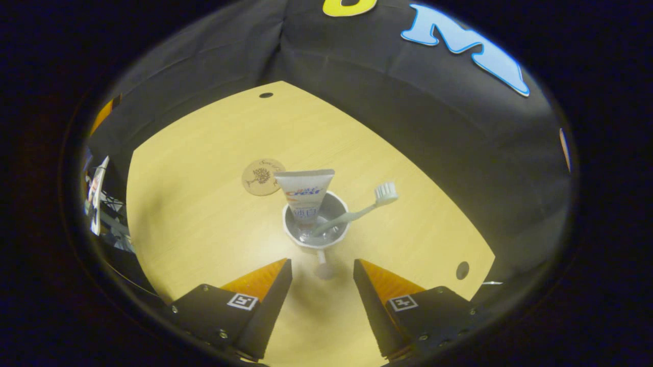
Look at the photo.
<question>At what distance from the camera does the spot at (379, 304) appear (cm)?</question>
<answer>6.8 centimetres</answer>
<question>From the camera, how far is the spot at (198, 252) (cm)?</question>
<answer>20.8 centimetres</answer>
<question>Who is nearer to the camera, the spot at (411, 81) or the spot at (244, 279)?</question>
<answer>the spot at (244, 279)</answer>
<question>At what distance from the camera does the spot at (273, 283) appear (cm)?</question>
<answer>9.3 centimetres</answer>
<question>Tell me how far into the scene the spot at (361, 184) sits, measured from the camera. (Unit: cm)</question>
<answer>35.3 centimetres</answer>
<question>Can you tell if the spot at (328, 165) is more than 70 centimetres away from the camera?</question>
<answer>nope</answer>
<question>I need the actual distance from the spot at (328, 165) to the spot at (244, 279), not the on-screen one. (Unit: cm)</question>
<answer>31.0 centimetres</answer>
